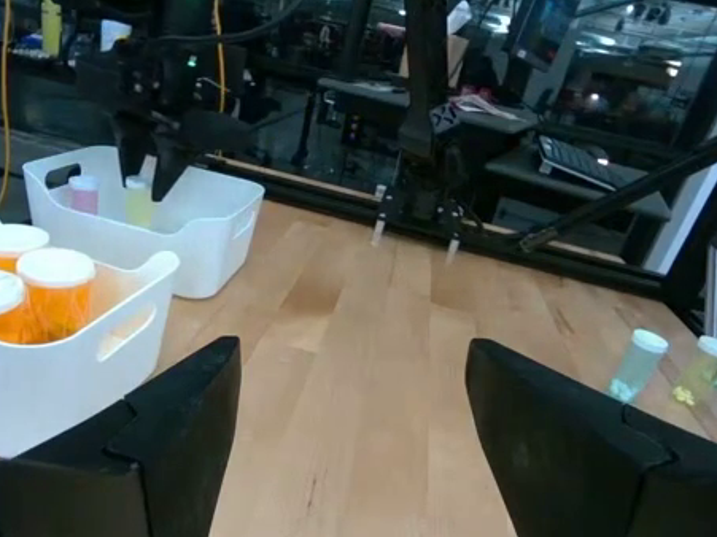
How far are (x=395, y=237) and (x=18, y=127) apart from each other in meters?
3.188

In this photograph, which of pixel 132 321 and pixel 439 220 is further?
pixel 439 220

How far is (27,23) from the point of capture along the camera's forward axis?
215.9 centimetres

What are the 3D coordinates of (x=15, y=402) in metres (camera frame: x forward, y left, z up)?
(0.242, 0.174, -0.068)

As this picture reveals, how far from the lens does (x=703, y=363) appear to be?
0.481 metres

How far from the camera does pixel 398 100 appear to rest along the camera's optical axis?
124.9 cm

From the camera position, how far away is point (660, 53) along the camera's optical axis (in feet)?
8.837

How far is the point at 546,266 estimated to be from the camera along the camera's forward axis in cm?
74.8

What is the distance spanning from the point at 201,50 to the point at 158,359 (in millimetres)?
279

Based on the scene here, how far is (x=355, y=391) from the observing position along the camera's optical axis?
1.284ft

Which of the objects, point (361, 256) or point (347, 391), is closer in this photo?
point (347, 391)

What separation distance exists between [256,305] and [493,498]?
253mm

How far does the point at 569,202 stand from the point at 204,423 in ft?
3.521

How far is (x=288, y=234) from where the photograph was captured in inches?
25.68

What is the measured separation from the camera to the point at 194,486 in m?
0.076

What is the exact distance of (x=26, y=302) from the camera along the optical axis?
28.4 cm

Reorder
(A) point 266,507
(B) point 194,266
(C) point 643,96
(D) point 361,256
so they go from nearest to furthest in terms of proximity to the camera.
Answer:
(A) point 266,507, (B) point 194,266, (D) point 361,256, (C) point 643,96

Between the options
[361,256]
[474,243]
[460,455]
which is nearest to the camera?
[460,455]

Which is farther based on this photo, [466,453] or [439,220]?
[439,220]

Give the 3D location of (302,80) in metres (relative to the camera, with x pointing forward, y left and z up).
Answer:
(2.596, 0.286, 0.951)

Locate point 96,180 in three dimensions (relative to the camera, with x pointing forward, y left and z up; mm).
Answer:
(483, 258, 87)

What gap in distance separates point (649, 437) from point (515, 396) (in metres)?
0.022

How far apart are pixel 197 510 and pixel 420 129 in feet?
2.132
